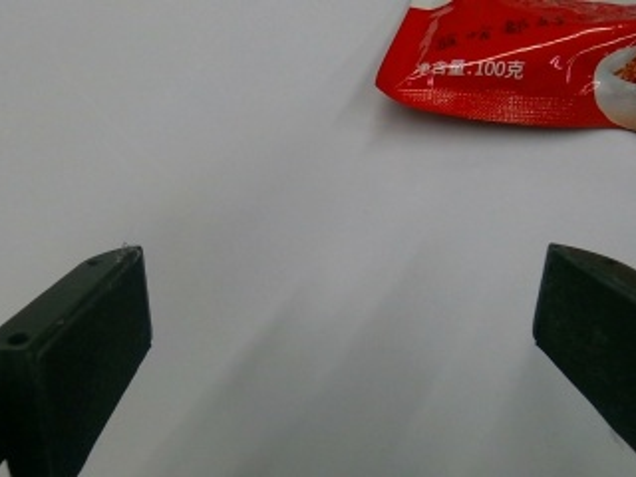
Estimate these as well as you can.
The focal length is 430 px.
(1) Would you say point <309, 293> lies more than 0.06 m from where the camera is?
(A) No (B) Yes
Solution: B
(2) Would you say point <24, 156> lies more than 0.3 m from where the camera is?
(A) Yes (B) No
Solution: B
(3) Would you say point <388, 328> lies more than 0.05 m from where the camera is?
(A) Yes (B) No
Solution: A
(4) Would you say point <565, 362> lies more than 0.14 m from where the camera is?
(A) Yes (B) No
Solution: B
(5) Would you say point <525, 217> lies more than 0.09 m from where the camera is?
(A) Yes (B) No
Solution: A
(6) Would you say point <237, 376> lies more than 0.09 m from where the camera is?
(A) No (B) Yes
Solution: B
